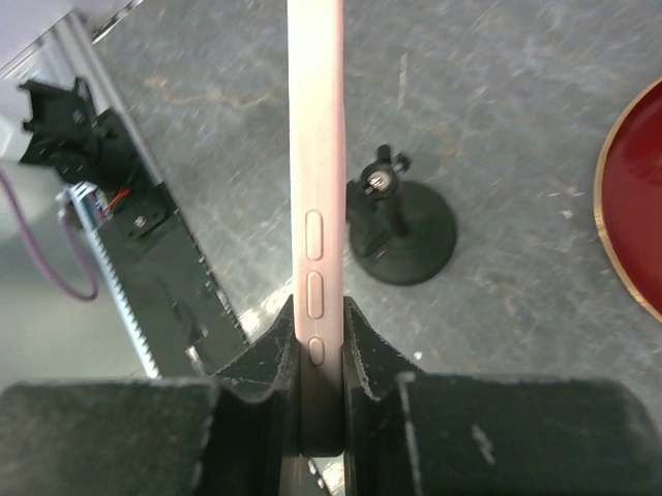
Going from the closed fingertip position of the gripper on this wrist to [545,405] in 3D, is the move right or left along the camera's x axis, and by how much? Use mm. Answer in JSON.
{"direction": "right", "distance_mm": 20}

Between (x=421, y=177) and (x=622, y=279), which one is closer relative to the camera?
(x=622, y=279)

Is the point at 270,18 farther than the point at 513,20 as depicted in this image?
Yes

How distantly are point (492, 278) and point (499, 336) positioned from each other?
57 mm

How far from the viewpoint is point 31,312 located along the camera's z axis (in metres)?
0.539

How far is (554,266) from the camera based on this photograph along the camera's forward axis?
1.280ft

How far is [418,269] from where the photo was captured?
0.411 m

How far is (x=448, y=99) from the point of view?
1.474 feet

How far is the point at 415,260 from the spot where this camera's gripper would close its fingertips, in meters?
0.277

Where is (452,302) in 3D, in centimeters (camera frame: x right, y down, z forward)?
(12.5, 5.4, 40.8)

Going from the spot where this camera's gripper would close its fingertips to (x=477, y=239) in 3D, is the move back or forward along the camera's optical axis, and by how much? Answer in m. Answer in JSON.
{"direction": "forward", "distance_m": 0.264}

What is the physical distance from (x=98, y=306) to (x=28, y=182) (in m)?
0.237

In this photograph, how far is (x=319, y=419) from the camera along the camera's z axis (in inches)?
3.93

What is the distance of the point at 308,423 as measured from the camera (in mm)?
100

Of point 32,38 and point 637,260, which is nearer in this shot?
point 637,260

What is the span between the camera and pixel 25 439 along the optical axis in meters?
0.032

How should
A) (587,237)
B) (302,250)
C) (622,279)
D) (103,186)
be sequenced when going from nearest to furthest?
(302,250) → (622,279) → (587,237) → (103,186)

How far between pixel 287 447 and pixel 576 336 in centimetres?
39.1

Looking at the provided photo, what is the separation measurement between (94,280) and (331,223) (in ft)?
1.744

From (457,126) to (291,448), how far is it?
1.404 feet

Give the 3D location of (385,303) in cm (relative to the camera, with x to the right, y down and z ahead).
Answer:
(5.9, 5.7, 42.5)

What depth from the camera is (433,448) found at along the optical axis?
0.033 meters

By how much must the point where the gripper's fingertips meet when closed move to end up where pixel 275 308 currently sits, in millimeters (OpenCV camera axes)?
(-58, 46, 306)

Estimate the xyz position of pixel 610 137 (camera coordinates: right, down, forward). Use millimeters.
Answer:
(263, -104, 374)

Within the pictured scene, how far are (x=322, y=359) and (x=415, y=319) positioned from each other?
33.3 cm

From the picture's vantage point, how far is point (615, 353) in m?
0.364

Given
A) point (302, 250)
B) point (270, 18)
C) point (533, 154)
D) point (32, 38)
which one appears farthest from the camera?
point (32, 38)
